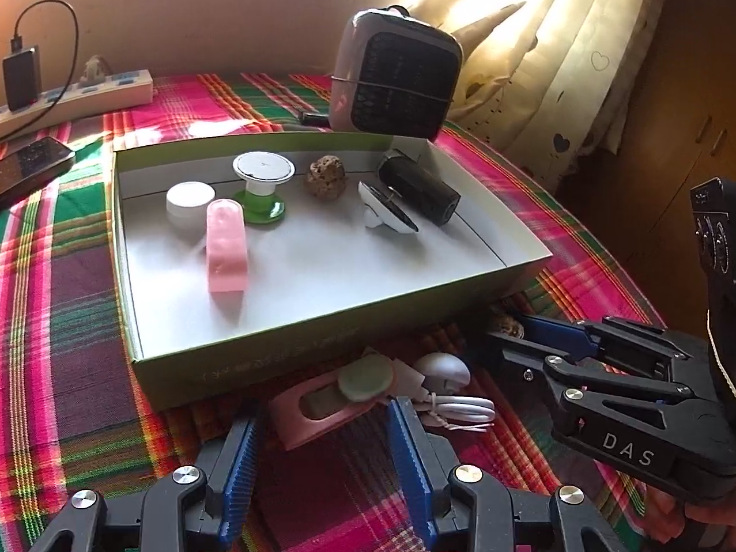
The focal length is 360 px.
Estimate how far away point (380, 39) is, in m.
0.223
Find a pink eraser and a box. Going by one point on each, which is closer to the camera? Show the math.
Pink eraser: at (227, 247), depth ≈ 14.7 cm
Box: at (332, 286), depth ≈ 17.9 cm
Comparison: 14.7 < 17.9
Answer: pink eraser
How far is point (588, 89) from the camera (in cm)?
53.4
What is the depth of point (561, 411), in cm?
10.1
